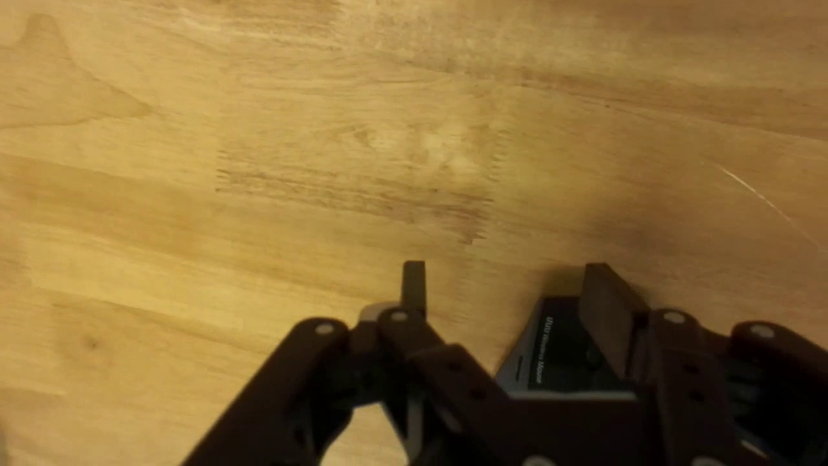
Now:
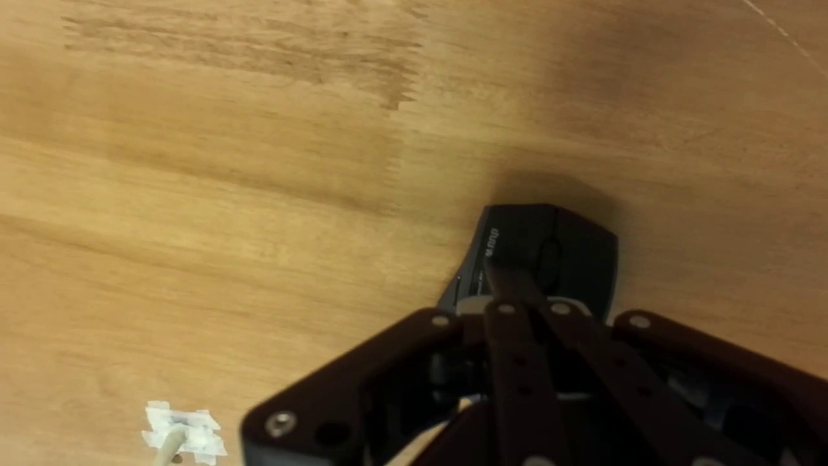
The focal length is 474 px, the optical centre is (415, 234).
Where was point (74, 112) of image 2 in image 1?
[213, 235]
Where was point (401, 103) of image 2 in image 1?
[474, 240]
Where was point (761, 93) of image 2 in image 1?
[756, 245]
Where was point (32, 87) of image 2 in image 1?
[183, 215]
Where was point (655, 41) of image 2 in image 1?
[674, 206]
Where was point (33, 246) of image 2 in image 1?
[159, 333]
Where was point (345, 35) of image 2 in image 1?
[435, 191]
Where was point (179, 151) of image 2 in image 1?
[293, 267]
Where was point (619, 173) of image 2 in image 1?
[645, 298]
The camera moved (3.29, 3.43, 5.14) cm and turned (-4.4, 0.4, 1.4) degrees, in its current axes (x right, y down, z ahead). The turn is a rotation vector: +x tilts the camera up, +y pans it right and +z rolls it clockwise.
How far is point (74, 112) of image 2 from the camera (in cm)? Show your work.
Same point in image 1: (213, 235)
Lens distortion: small
Corrected for the turn = (213, 235) rotated by (4.4, -0.4, -1.4) degrees = (208, 203)
Disparity in x = 208 − 74 = 134 px
Pixels from centre = 208 − 415 = -207 px
Depth = (focal length × move right − pixels from centre × move ahead) / disparity = (474 × 3.29 − (-207) × 5.14) / 134 = (1559.46 − (-1063.98)) / 134 = 2623.44 / 134 = 19.6 cm
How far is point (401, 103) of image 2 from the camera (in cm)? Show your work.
Same point in image 1: (474, 240)
Lens distortion: small
Corrected for the turn = (474, 240) rotated by (4.4, -0.4, -1.4) degrees = (470, 202)
Disparity in y = 202 − 103 = 99 px
Pixels from centre = 202 − 234 = -32 px
Depth = (focal length × move down − pixels from centre × move ahead) / disparity = (474 × 3.43 − (-32) × 5.14) / 99 = (1625.82 − (-164.48)) / 99 = 1790.3 / 99 = 18.1 cm
